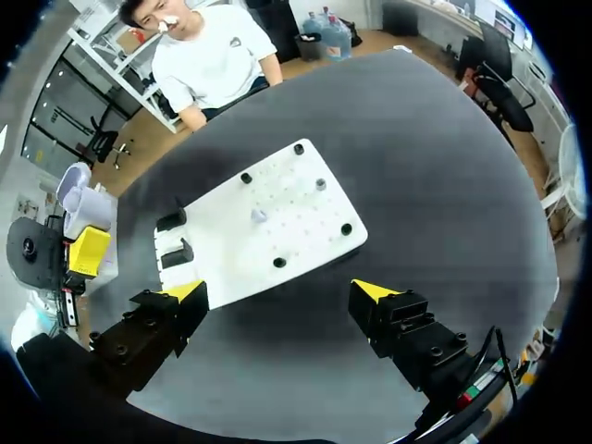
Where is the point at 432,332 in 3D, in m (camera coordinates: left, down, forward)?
(-0.056, 0.044, 0.048)

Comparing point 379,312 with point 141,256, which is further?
point 141,256

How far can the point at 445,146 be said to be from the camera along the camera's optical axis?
0.20 metres

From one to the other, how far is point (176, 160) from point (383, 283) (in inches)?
16.12

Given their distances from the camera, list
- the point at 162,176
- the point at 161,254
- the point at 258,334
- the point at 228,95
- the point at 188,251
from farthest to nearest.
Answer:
the point at 228,95 > the point at 162,176 > the point at 161,254 > the point at 188,251 > the point at 258,334

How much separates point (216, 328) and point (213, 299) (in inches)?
1.66

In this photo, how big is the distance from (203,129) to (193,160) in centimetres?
8.0

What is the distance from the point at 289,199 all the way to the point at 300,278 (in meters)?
0.09

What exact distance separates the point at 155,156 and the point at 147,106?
56.6 centimetres

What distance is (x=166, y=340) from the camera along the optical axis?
5.6 centimetres

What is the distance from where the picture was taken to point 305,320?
192 millimetres

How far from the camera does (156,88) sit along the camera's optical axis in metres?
1.15

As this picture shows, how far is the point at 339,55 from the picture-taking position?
130.8 cm

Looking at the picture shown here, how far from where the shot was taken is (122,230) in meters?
0.34

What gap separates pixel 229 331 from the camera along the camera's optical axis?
0.21 m

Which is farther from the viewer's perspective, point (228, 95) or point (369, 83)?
point (228, 95)

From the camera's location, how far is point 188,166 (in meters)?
0.32

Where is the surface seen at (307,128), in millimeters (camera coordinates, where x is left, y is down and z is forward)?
(-33, -131, 272)

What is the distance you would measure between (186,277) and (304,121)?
0.952 feet

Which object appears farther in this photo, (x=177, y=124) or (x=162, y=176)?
(x=177, y=124)

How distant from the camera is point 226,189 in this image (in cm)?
26.9

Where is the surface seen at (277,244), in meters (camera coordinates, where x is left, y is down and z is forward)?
(0.008, 0.033, 0.222)

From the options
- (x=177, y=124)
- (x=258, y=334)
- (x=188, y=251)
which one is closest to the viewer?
(x=258, y=334)
